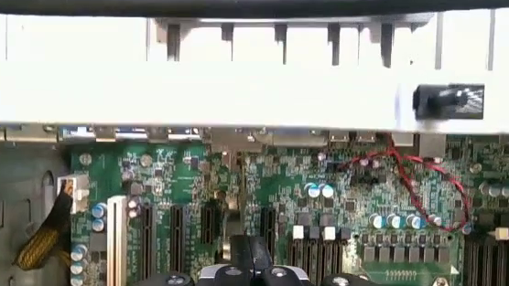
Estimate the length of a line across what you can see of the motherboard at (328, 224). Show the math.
True size: about 29.7 cm
Edges: (72, 224), (507, 224)
Size in the image = 507 - 72 = 435 px
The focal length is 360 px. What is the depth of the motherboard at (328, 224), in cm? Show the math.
Distance = focal length * true size / size in the image = 360 * 29.7 / 435 = 24.6 cm
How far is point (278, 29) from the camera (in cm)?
26.5
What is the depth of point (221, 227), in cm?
24.8
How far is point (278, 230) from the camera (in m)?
0.248
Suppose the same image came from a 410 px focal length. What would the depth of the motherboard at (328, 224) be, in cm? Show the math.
Distance = focal length * true size / size in the image = 410 * 29.7 / 435 = 28.0 cm
